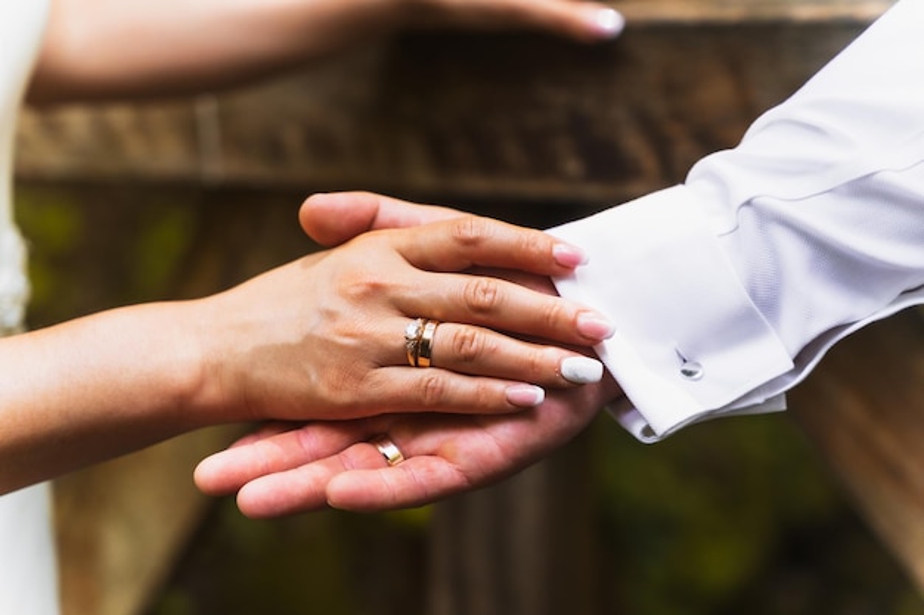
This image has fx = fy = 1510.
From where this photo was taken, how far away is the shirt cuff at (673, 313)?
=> Maybe 62.2 centimetres.
